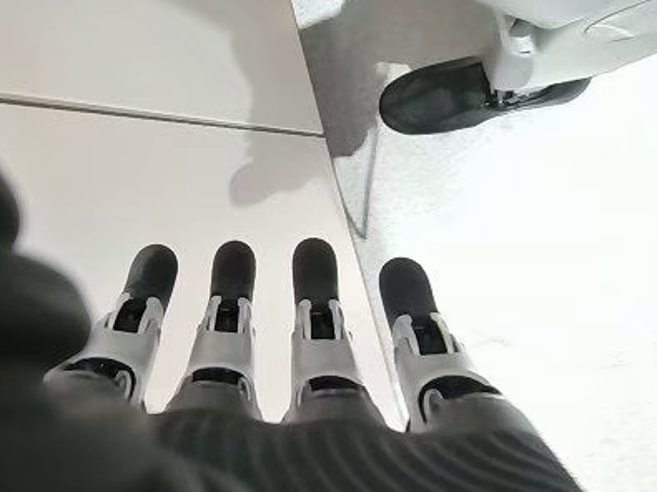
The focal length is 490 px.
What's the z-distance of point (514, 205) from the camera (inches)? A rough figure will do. 21
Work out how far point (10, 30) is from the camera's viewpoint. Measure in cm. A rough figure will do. 15
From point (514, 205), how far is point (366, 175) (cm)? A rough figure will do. 14
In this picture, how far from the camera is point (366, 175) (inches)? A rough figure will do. 21
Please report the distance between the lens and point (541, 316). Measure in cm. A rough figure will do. 53
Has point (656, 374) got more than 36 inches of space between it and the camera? Nope.
